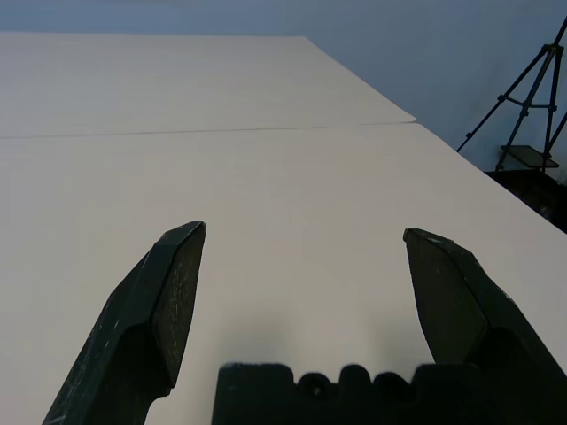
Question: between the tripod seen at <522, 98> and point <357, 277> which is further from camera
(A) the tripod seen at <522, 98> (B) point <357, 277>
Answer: A

